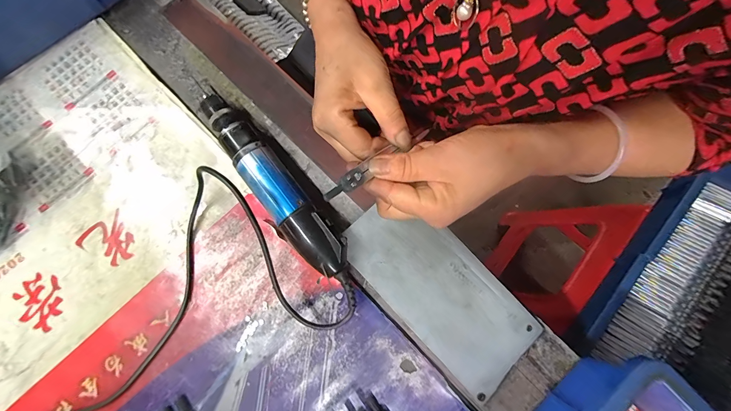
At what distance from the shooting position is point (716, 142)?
0.793 feet

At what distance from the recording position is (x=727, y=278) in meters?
0.452

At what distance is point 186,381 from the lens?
291mm

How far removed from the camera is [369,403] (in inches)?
11.47

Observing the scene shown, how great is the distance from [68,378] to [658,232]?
0.699m

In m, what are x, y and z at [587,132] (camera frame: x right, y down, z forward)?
(0.166, -0.055, 0.235)

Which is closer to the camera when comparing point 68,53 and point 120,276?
point 120,276

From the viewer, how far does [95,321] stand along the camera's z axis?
0.972ft

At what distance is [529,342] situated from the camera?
29.8cm

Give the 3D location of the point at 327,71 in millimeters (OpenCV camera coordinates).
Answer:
(-29, -102, 239)

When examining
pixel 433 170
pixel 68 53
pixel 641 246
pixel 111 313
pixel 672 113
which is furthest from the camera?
pixel 641 246

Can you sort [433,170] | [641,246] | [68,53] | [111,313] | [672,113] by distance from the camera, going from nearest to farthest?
[433,170]
[672,113]
[111,313]
[68,53]
[641,246]

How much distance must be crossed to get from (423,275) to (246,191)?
7.77 inches

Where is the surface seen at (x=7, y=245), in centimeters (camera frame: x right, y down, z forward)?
(-34.5, 3.8, 30.3)

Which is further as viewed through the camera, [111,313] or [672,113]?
[111,313]

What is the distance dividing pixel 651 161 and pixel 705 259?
33.4 centimetres

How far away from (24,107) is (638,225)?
825mm

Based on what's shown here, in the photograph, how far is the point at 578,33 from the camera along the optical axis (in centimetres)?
17.5

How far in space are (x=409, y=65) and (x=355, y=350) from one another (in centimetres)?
26.3

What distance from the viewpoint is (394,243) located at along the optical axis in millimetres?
314

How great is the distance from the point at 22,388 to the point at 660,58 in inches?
21.42

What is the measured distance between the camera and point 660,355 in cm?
41.4

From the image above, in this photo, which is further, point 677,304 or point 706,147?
point 677,304
